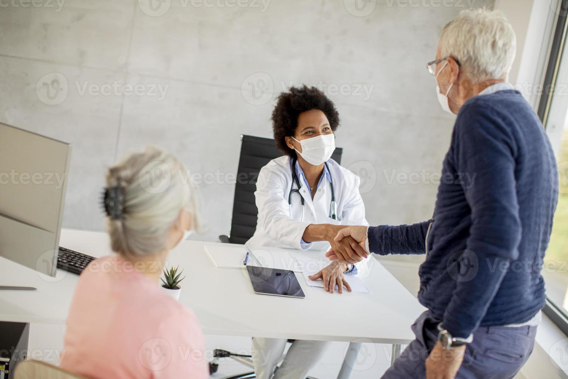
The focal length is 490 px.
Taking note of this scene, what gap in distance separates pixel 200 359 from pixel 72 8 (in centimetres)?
320

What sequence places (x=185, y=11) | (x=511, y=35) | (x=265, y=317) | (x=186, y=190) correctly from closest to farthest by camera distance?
(x=186, y=190)
(x=511, y=35)
(x=265, y=317)
(x=185, y=11)

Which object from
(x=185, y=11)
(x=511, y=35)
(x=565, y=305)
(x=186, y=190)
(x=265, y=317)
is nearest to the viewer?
(x=186, y=190)

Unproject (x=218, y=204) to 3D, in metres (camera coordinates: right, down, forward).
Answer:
(-0.51, 0.11, 3.86)

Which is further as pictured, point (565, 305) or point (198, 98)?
point (198, 98)

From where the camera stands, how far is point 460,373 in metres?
1.31

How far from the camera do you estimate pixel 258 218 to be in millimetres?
2387

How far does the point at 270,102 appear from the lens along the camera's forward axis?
12.3ft

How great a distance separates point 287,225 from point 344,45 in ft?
6.71

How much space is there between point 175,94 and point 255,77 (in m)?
0.61

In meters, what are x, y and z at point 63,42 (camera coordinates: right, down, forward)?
(-1.57, -1.04, 3.48)

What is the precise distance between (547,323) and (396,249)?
4.86ft

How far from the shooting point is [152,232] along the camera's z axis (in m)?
1.02

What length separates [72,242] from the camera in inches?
78.3

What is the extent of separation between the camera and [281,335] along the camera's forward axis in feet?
4.97

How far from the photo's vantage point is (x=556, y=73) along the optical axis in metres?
3.04

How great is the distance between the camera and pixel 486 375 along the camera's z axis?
4.34 ft

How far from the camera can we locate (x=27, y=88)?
3.52 m

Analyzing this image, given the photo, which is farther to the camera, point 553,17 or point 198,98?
point 198,98

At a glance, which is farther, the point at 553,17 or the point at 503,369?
the point at 553,17

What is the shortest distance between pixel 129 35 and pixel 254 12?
0.92 m

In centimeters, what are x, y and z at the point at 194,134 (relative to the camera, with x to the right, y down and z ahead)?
(-68, -42, 373)

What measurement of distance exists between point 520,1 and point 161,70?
249 centimetres
